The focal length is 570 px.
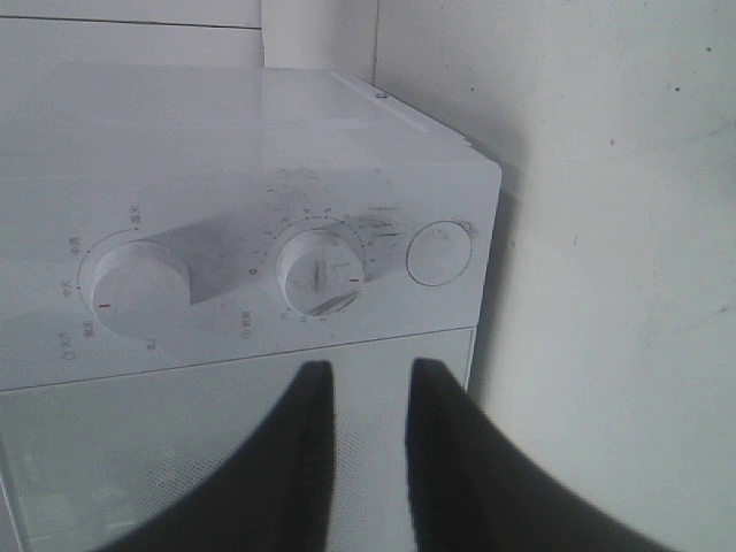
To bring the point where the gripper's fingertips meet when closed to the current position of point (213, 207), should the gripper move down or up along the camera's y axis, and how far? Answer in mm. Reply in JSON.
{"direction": "up", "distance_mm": 50}

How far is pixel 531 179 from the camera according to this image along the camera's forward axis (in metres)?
0.284

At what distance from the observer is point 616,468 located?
0.240 meters

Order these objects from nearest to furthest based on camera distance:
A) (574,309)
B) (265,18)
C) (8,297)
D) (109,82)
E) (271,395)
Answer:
(8,297)
(574,309)
(271,395)
(109,82)
(265,18)

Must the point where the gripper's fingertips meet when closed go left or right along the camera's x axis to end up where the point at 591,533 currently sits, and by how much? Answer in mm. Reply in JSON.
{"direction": "right", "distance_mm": 24}

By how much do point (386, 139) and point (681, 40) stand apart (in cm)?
13.9

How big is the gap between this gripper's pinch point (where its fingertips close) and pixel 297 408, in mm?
29

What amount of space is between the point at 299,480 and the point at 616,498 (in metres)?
0.200

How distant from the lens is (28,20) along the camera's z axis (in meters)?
0.878

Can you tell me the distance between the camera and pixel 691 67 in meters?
0.192

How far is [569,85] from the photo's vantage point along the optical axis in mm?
252

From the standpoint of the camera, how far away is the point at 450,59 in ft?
1.181

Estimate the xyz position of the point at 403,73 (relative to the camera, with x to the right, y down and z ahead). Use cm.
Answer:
(2.7, -13.7, 43.7)

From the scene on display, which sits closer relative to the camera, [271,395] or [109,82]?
[271,395]

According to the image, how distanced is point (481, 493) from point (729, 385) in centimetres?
15.2

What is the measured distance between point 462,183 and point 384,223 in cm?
4.2

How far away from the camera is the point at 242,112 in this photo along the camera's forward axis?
0.332m

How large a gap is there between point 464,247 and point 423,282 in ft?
0.087

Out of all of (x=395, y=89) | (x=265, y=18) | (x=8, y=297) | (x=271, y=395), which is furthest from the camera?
(x=265, y=18)

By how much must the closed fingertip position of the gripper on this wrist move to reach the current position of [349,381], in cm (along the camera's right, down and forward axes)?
(-1.0, 3.5, 18.0)

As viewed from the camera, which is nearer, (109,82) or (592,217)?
(592,217)

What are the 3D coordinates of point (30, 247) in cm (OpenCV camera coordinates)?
(-13.0, -0.2, 22.3)

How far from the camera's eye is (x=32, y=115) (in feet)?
0.964

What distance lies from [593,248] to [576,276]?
0.057 ft

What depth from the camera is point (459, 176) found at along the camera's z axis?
0.270m

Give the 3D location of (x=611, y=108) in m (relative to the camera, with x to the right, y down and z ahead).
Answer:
(0.096, -0.057, 0.229)

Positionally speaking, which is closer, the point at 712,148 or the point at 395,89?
the point at 712,148
